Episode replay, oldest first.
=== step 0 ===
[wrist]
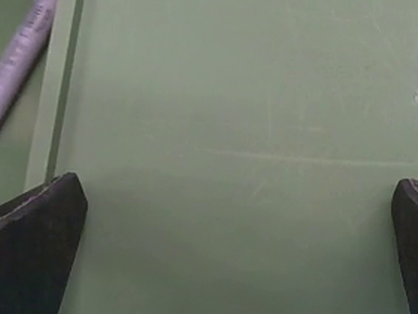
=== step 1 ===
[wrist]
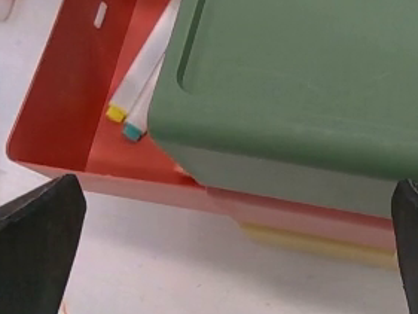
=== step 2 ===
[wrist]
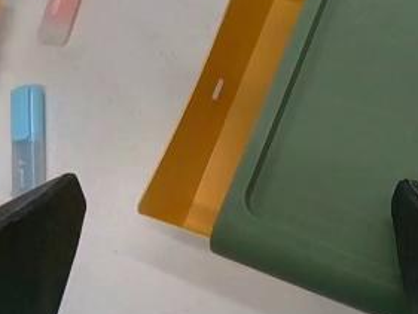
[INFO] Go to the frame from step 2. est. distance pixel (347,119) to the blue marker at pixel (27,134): 318 millimetres
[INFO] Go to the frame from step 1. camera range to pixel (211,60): 175 millimetres
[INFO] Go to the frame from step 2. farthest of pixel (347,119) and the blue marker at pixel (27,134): The blue marker at pixel (27,134)
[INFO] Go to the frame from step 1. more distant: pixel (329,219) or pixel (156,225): Pixel (156,225)
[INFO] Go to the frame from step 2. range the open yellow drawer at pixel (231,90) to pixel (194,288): 134 millimetres
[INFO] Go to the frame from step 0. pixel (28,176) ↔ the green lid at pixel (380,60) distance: 97 millimetres
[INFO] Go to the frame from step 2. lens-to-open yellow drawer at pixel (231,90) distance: 396 millimetres
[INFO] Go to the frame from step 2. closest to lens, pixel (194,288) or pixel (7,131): Pixel (194,288)
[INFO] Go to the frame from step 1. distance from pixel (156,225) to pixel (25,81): 154 millimetres
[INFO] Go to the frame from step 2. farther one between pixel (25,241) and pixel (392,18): Pixel (392,18)
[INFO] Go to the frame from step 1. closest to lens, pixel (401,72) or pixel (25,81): Pixel (401,72)
